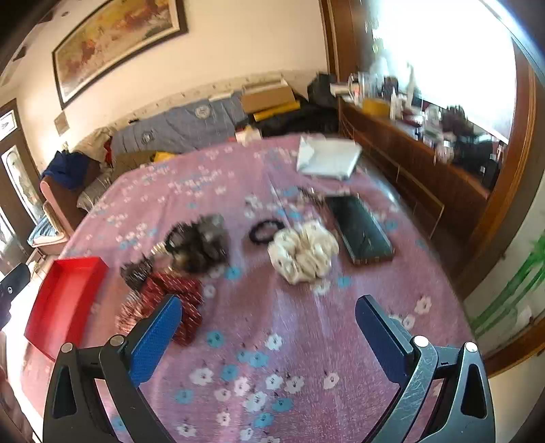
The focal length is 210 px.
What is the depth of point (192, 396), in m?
0.173
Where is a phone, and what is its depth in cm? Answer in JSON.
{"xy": [368, 245], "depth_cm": 29.1}
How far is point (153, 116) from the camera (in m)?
1.501
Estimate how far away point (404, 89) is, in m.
0.612
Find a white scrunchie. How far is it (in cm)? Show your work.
Location: (299, 254)
Endpoints: (271, 263), (336, 242)
Size in pixels = √((336 - 271)² + (263 - 242)²) = 68 px
True size ≈ 9.2 cm
Depth = focal length · true size / size in pixels = 210 · 9.2 / 68 = 28.4 cm
